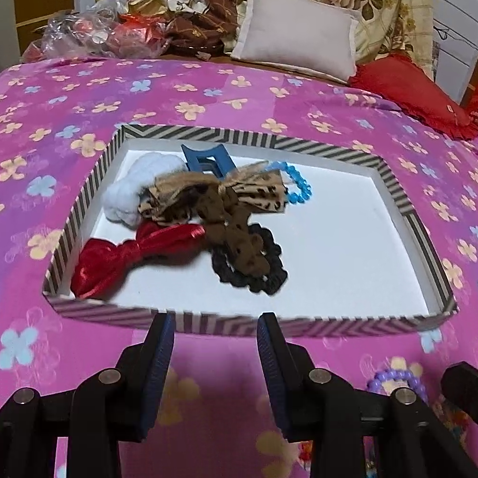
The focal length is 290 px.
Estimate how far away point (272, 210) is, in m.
0.287
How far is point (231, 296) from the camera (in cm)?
22.3
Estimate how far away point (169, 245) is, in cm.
21.7
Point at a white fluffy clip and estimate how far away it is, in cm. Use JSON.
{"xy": [122, 195], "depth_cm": 23.2}
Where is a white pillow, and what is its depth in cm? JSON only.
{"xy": [288, 30], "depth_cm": 72.1}
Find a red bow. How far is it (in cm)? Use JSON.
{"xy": [103, 262], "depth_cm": 20.5}
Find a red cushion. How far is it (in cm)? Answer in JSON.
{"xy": [394, 78], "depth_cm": 63.3}
